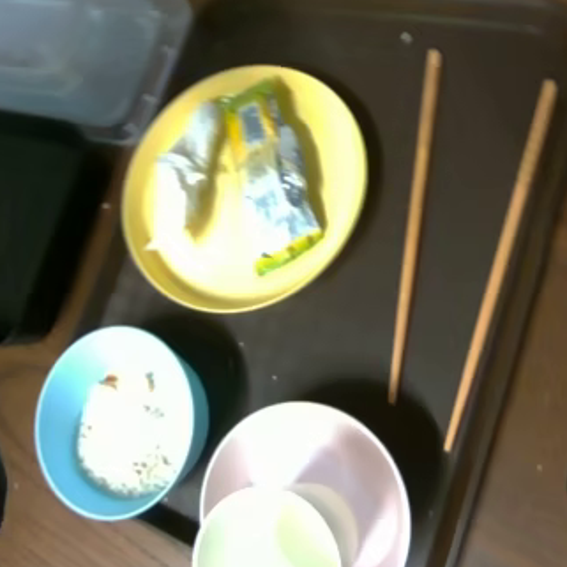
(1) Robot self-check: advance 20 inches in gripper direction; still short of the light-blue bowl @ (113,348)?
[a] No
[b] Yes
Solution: a
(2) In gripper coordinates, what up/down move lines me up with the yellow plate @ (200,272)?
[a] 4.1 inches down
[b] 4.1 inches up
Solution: a
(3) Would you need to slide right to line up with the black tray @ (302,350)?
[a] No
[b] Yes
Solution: b
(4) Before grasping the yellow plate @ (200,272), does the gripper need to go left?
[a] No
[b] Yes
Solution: b
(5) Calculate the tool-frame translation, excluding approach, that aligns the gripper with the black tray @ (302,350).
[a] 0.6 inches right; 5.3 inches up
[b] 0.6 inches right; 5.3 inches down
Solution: b
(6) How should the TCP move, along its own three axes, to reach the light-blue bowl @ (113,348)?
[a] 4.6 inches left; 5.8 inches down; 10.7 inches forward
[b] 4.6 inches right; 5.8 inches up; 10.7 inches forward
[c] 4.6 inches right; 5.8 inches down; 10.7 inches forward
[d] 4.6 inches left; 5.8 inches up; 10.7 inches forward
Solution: a
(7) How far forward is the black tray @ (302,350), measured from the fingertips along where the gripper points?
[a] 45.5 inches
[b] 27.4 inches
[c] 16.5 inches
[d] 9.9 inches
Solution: d
